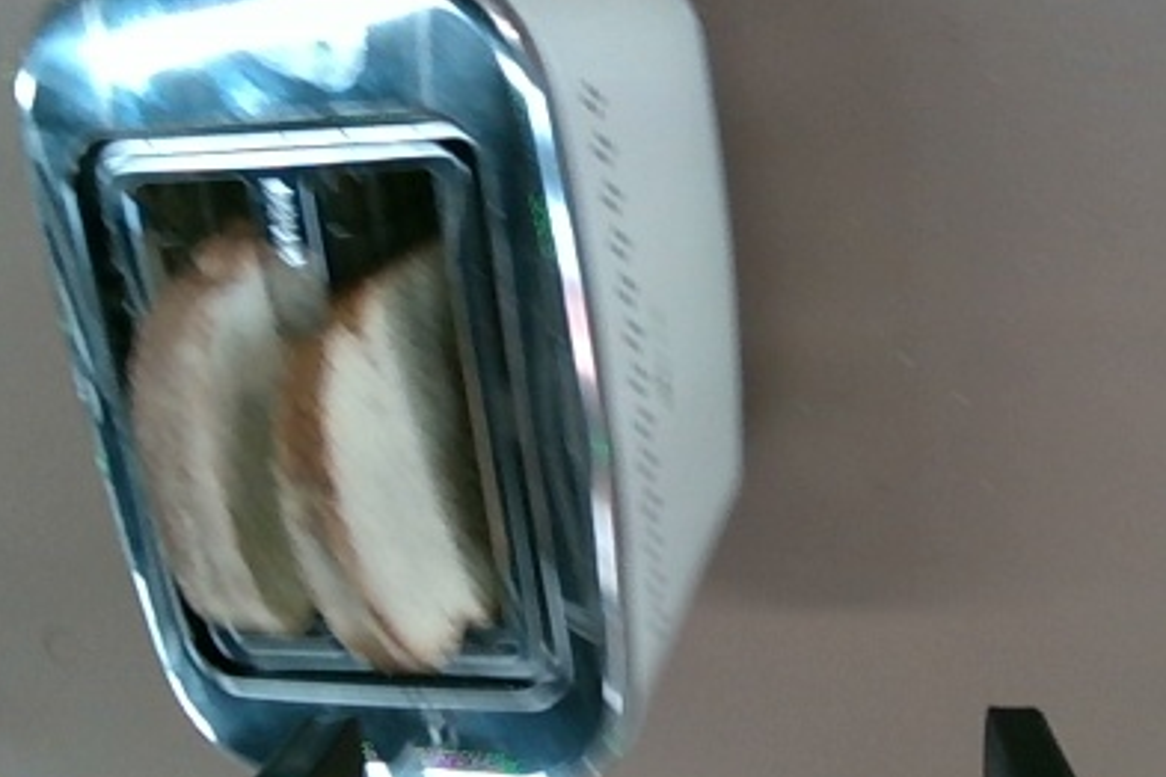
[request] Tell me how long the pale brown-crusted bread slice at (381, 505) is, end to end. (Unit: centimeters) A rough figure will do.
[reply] 10 cm.
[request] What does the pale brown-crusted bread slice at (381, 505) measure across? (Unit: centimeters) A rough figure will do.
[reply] 5 cm.
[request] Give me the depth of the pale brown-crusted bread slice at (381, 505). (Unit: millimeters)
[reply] 286 mm.
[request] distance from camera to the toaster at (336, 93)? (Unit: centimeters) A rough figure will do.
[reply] 28 cm.
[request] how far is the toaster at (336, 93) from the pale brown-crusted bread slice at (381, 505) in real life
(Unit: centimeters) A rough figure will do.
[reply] 10 cm.
